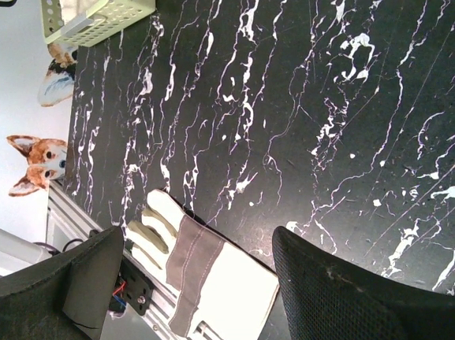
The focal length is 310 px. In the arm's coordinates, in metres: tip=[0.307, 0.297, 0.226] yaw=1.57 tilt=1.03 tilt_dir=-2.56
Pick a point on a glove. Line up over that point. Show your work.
Glove: pixel (214, 279)
Going straight down, the gripper lands at: (344, 202)
Offset right in the image ≈ -0.158 m
Offset up in the image ≈ -0.113 m
Image right, in the arm's axes = (cos(yaw), sin(yaw)) = (cos(1.57), sin(1.57)) = (0.001, 1.000)
Image up, in the arm's axes = (-sin(yaw), cos(yaw)) = (-1.000, 0.001)
Move = offset right × image right + offset up × image up = -0.158 × (0.001, 1.000) + (-0.113) × (-1.000, 0.001) = (0.113, -0.158) m
Target = tip + move = (0.307, 0.297) + (0.113, -0.158) = (0.420, 0.139) m
Length of the move = √(0.113² + (-0.158)²) = 0.194 m
Lined up to begin with (within 0.02 m)? 0.194 ≥ 0.02, so no
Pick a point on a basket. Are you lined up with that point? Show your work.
Basket: pixel (109, 16)
Going straight down, the gripper lands at: (344, 202)
Offset right in the image ≈ -0.317 m
Offset up in the image ≈ 0.257 m
Image right, in the arm's axes = (cos(yaw), sin(yaw)) = (cos(1.57), sin(1.57)) = (0.001, 1.000)
Image up, in the arm's axes = (-sin(yaw), cos(yaw)) = (-1.000, 0.001)
Move = offset right × image right + offset up × image up = -0.317 × (0.001, 1.000) + 0.257 × (-1.000, 0.001) = (-0.257, -0.317) m
Target = tip + move = (0.307, 0.297) + (-0.257, -0.317) = (0.050, -0.020) m
Length of the move = √((-0.257)² + (-0.317)²) = 0.408 m
Lined up (within 0.02 m)? 0.408 ≥ 0.02, so no
